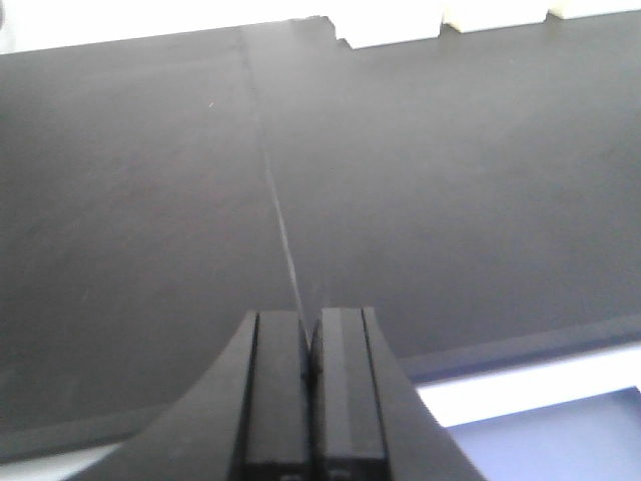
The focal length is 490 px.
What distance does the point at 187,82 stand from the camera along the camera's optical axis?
2.133 feet

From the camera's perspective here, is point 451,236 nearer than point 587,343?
No

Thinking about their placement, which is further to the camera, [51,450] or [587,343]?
[587,343]

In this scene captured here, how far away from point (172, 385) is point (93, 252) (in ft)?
0.486

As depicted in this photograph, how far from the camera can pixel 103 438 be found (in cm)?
25.5

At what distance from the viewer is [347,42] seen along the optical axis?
0.728m

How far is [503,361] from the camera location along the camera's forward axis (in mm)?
274

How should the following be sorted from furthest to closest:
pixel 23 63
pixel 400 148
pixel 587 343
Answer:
pixel 23 63 → pixel 400 148 → pixel 587 343

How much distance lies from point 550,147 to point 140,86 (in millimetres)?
496

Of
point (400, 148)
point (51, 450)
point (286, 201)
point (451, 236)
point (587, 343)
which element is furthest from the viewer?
point (400, 148)

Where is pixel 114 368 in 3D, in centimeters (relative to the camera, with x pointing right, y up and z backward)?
(-11.2, -8.7, -28.7)

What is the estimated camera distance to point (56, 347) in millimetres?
303

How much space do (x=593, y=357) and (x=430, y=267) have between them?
105 millimetres

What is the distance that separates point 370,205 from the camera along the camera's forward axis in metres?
0.394

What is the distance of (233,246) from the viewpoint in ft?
1.208

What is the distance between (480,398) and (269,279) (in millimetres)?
148

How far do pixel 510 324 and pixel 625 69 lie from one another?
43.4cm

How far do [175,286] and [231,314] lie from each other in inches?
2.00

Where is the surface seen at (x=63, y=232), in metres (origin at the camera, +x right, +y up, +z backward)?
(-0.195, -0.012, -0.397)

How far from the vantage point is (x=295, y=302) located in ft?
1.042

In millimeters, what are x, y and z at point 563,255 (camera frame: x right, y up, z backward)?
(171, -25, -333)

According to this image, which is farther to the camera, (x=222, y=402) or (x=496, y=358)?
(x=496, y=358)

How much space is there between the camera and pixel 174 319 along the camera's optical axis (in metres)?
0.314
